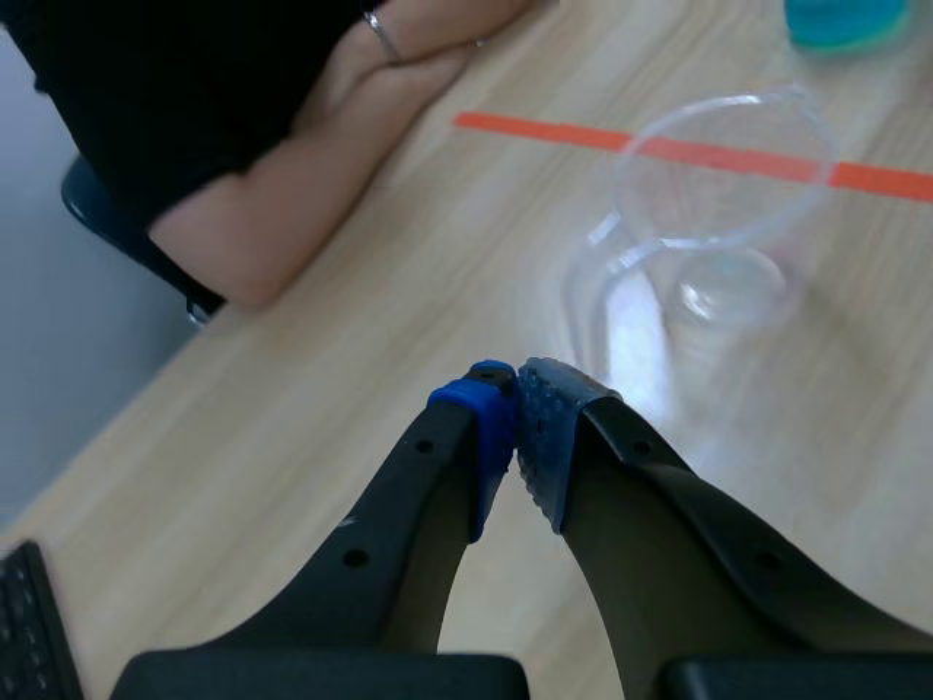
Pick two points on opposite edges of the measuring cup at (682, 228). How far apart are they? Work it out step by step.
Actual size ≈ 15.5 cm
Endpoints: (572, 265), (828, 180)
Size in the image = sqrt((828 - 572)^2 + (265 - 180)^2) = 270 px
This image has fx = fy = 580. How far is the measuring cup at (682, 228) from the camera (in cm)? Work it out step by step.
Distance from the camera = focal length * actual size / size in the image = 580 * 15.5 / 270 = 33.3 cm
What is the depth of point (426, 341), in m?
0.39
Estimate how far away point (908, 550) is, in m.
0.22
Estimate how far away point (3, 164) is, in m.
0.55
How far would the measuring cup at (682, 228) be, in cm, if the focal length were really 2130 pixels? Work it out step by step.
Distance from the camera = focal length * actual size / size in the image = 2130 * 15.5 / 270 = 122.3 cm
